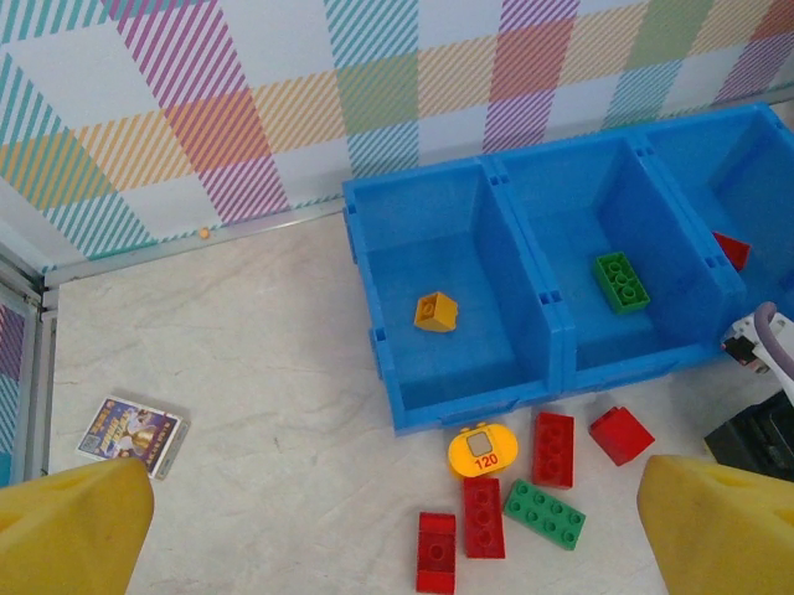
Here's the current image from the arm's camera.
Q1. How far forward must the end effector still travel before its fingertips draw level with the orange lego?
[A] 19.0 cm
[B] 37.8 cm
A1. B

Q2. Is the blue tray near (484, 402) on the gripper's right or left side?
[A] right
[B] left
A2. A

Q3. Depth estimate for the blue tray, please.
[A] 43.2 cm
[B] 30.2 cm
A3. A

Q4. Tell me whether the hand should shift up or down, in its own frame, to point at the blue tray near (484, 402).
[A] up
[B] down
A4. B

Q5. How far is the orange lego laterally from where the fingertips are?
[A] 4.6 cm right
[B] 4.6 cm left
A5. A

